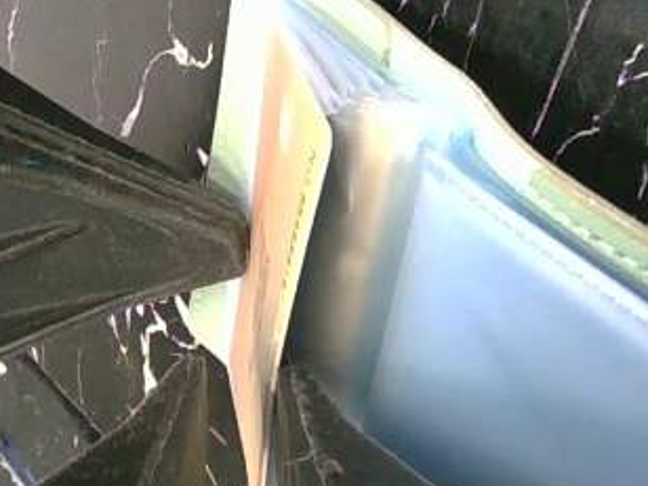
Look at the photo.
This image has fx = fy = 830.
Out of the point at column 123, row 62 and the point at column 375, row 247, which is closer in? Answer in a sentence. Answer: Checking the point at column 123, row 62 against the point at column 375, row 247, the one with less depth is the point at column 375, row 247.
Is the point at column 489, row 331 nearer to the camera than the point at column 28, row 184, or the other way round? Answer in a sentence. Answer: Between the point at column 28, row 184 and the point at column 489, row 331, the one more in the foreground is the point at column 489, row 331.
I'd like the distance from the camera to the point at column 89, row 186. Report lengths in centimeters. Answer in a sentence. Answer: The image puts the point at column 89, row 186 at a depth of 16.5 centimeters.
